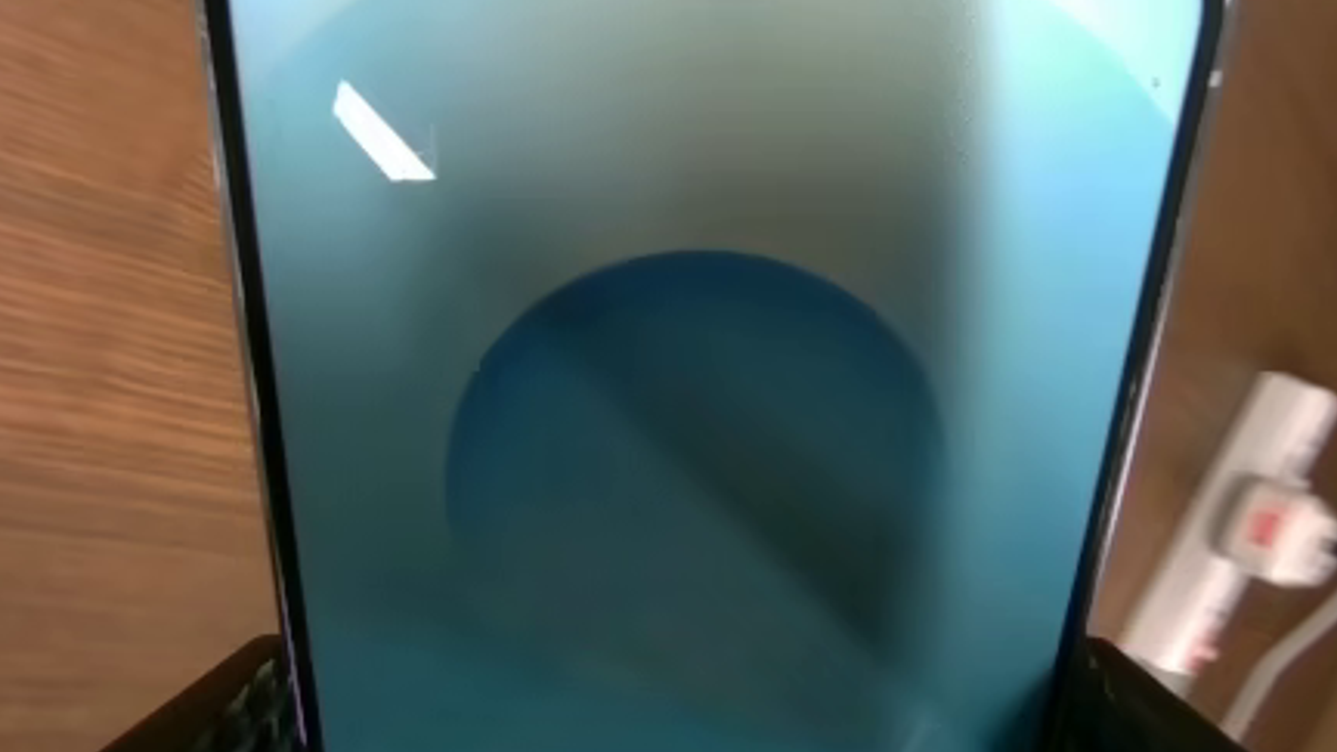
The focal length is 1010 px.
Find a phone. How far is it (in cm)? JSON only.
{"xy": [710, 131], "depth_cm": 6.9}
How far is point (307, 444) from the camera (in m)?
0.077
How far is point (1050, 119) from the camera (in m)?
0.070
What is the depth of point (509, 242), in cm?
7.2
